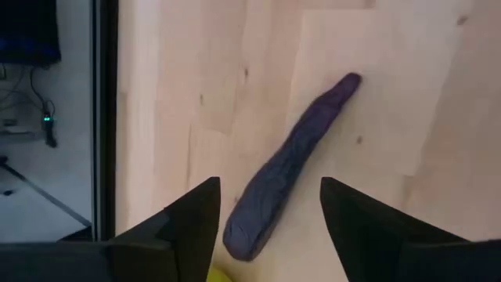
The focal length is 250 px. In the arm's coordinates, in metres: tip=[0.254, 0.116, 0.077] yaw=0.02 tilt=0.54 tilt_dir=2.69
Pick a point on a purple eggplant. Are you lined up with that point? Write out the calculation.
Purple eggplant: pixel (290, 172)
Where the gripper would land: (323, 157)
Error right in the image ≈ -0.018 m
Error up in the image ≈ -0.009 m
Image right, in the arm's axes = (cos(yaw), sin(yaw)) = (cos(0.02), sin(0.02)) = (1.000, 0.020)
Image up, in the arm's axes = (-sin(yaw), cos(yaw)) = (-0.020, 1.000)
Move = error right * image right + error up * image up = -0.018 * (1.000, 0.020) + (-0.009) * (-0.020, 1.000) = (-0.018, -0.009) m
Goal = tip + move = (0.254, 0.116) + (-0.018, -0.009) = (0.236, 0.107) m
Length of the move = sqrt((-0.018)^2 + (-0.009)^2) = 0.02012 m
Lined up (within 0.02 m)? 0.02012 >= 0.02, so no
